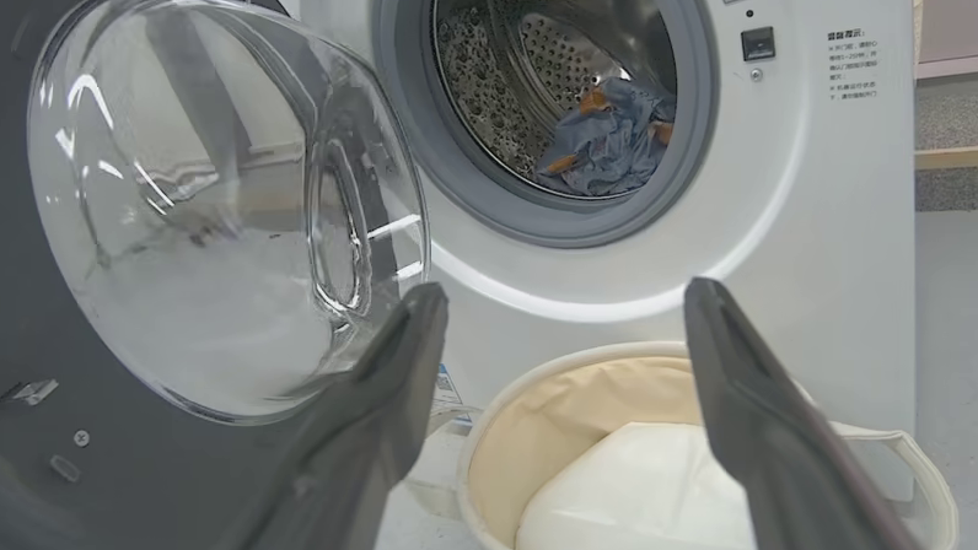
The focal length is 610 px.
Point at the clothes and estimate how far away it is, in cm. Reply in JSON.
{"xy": [613, 143], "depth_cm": 65.2}
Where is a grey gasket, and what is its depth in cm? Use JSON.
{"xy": [698, 92], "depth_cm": 47.0}
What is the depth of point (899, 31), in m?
0.379
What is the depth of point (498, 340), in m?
0.702
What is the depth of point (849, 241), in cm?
45.7
